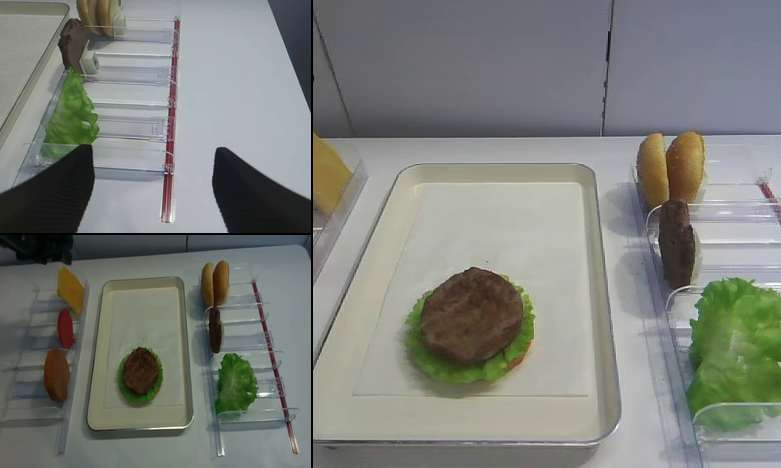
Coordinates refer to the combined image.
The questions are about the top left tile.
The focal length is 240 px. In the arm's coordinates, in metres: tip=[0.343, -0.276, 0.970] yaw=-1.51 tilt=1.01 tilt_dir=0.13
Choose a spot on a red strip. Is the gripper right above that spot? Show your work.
Red strip: pixel (168, 160)
Spot straight below the gripper: (172, 222)
Offset right in the image: about -0.002 m
Offset up in the image: about 0.070 m
Image right, in the arm's axes = (cos(yaw), sin(yaw)) = (cos(-1.51), sin(-1.51)) = (0.061, -0.998)
Image up, in the arm's axes = (-sin(yaw), cos(yaw)) = (0.998, 0.061)
Move = offset right * image right + offset up * image up = -0.002 * (0.061, -0.998) + 0.070 * (0.998, 0.061) = (0.070, 0.006) m
Target = tip + move = (0.343, -0.276) + (0.070, 0.006) = (0.413, -0.270) m
Length of the move = sqrt(0.070^2 + 0.006^2) = 0.070 m
Lined up (within 0.02 m)? 0.070 >= 0.02, so no
